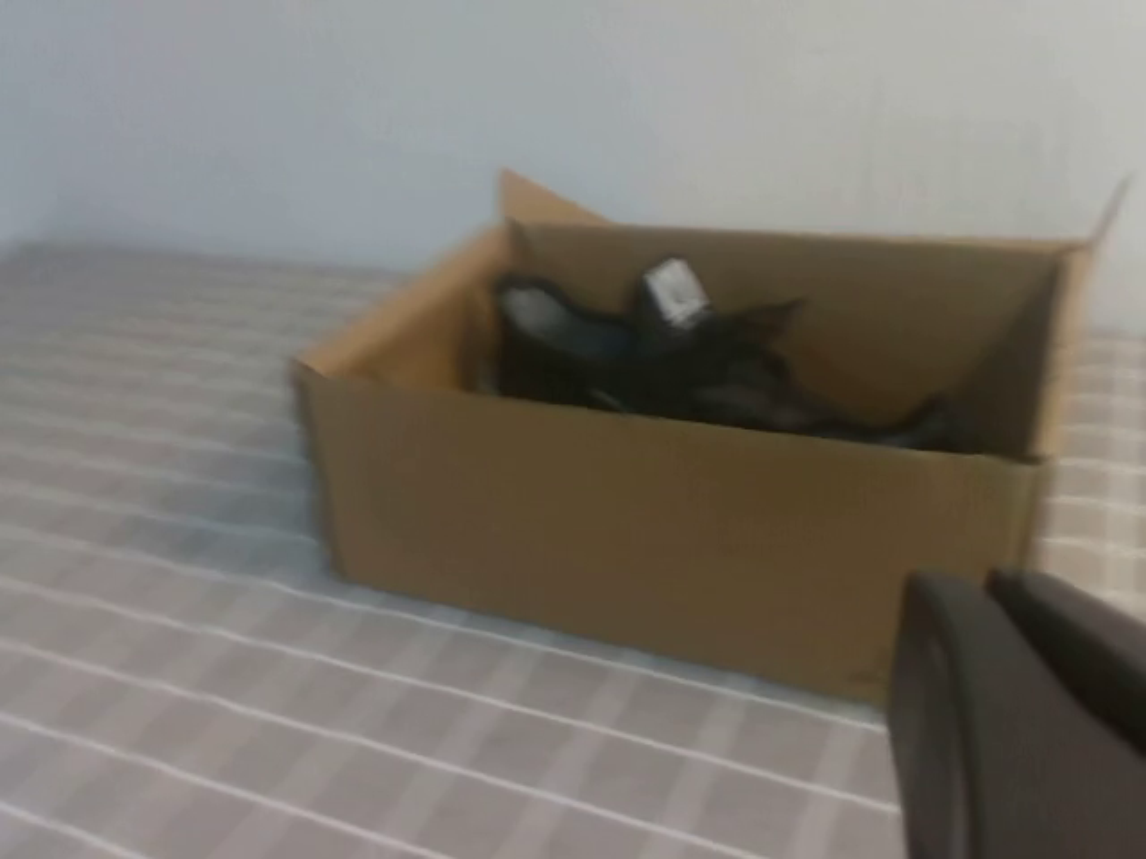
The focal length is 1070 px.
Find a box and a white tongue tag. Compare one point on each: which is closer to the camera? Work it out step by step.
Box: pixel (742, 550), depth ≈ 43.5 cm
White tongue tag: pixel (674, 285), depth ≈ 57.1 cm
Comparison: 43.5 < 57.1
Closer: box
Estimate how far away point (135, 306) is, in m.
0.872
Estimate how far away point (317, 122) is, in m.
0.907
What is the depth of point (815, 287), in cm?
59.2
